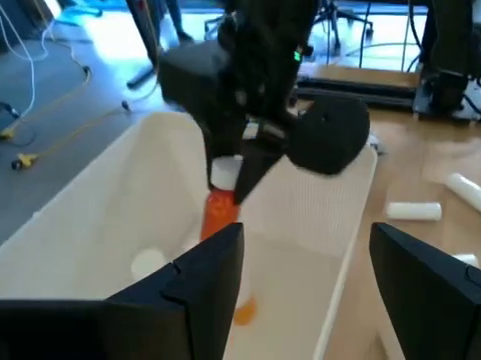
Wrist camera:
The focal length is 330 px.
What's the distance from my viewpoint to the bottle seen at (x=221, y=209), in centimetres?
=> 30.4cm
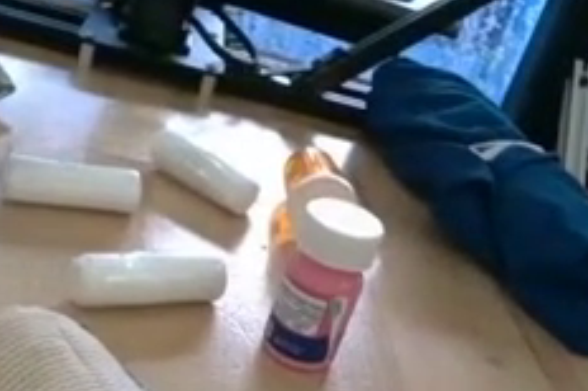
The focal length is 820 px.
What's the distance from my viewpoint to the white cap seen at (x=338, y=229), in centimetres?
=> 37.8cm
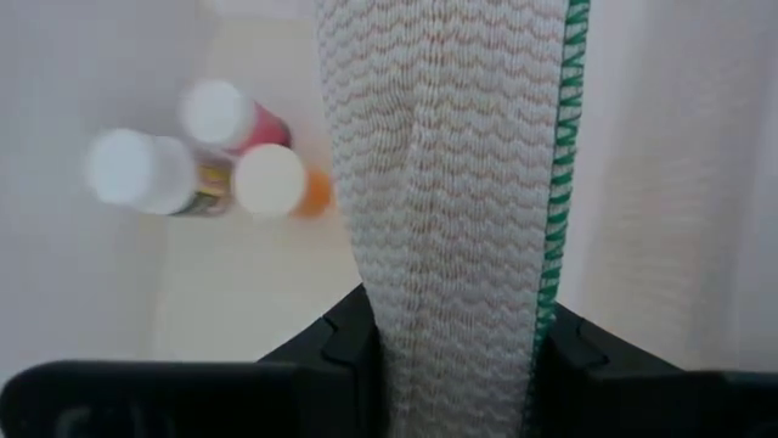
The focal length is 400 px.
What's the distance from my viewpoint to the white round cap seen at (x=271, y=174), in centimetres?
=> 25.1cm
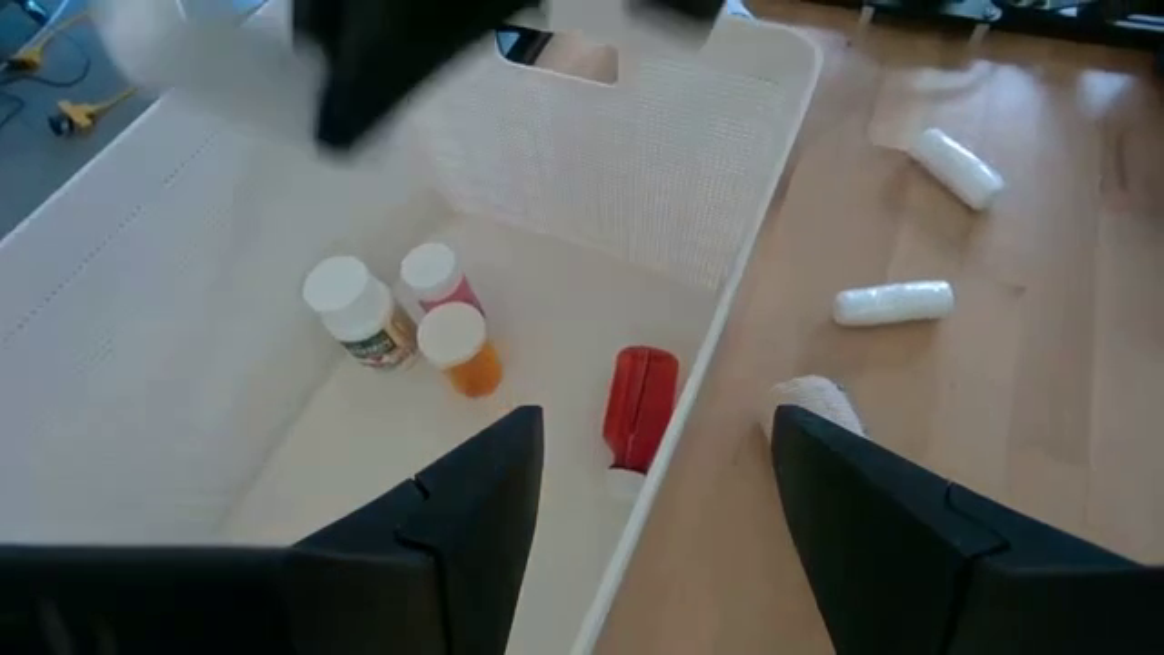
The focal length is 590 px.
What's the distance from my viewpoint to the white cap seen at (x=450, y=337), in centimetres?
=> 39.4cm
